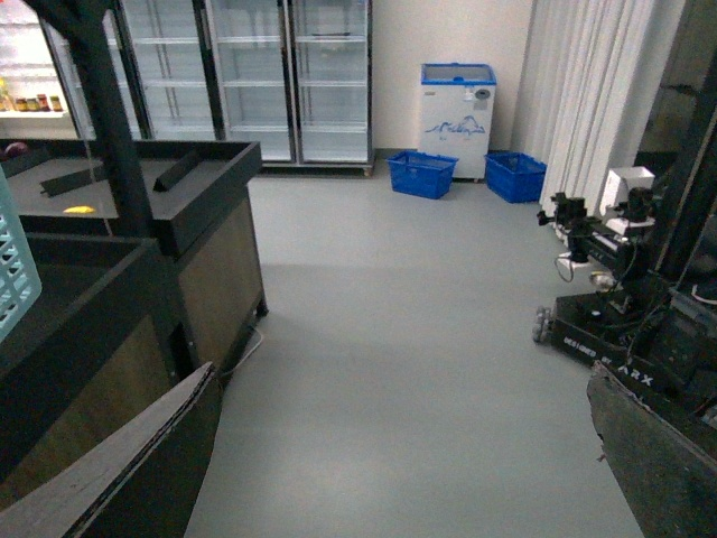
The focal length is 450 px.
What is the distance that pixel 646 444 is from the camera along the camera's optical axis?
3.10 inches

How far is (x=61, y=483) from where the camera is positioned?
0.213ft

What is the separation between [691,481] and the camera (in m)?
0.070

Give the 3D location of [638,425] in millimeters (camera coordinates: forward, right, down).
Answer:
(81, 51, 28)

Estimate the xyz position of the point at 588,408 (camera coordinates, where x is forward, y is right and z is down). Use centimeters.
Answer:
(9.5, 4.9, 2.9)

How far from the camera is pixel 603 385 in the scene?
92 mm

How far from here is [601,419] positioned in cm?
9.0

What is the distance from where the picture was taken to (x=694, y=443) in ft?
0.244

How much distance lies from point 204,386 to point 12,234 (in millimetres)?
539

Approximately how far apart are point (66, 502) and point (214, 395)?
0.034m

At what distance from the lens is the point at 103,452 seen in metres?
0.071

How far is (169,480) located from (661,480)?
85 millimetres

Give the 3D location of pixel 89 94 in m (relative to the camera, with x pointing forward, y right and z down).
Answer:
(0.792, -0.484, -0.322)

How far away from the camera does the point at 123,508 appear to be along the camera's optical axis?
65 mm

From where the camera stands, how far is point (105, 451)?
0.071 meters
